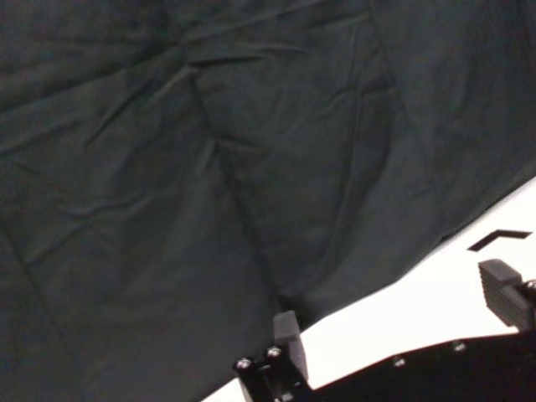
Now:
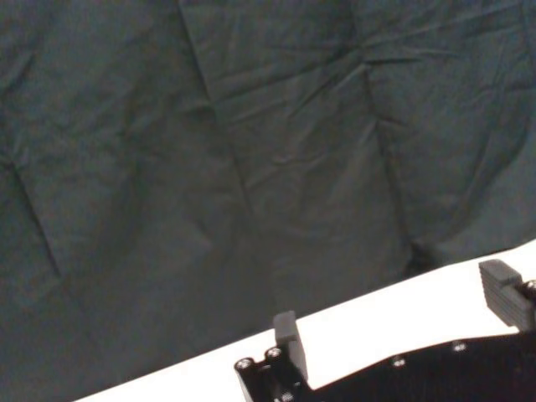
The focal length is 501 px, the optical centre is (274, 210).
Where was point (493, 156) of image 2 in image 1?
[359, 173]
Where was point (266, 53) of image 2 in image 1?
[33, 47]
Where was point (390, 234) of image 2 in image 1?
[253, 288]
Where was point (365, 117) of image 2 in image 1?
[200, 138]
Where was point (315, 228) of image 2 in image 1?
[150, 301]
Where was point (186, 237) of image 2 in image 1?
out of view
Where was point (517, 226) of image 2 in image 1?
[396, 253]
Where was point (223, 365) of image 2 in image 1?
out of view
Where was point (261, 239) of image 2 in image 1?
[66, 335]
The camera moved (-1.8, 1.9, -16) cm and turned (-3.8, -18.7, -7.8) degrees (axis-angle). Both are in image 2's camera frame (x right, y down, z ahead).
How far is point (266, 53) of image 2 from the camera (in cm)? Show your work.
Same point in image 1: (33, 47)
Lens distortion: small
With the camera's turn undone = (33, 47) rotated by (3.8, 18.7, 7.8) degrees = (233, 7)
Shift in y = 7 - 53 = -46 px
Pixels from centre = 7 - 210 = -203 px
Depth = (focal length · move down - pixels from centre · move ahead) / shift = (501 · 1.9 - (-203) · (-16)) / (-46) = (951.9 - 3248) / (-46) = -2296.1 / (-46) = 49.9 cm
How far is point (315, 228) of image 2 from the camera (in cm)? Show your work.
Same point in image 1: (150, 301)
Lens distortion: small
With the camera's turn undone = (150, 301) rotated by (3.8, 18.7, 7.8) degrees = (307, 259)
Shift in y = 259 - 228 = 31 px
Pixels from centre = 259 - 210 = 49 px
Depth = (focal length · move down - pixels from centre · move ahead) / shift = (501 · 1.9 - 49 · (-16)) / 31 = (951.9 - (-784)) / 31 = 1735.9 / 31 = 56.0 cm
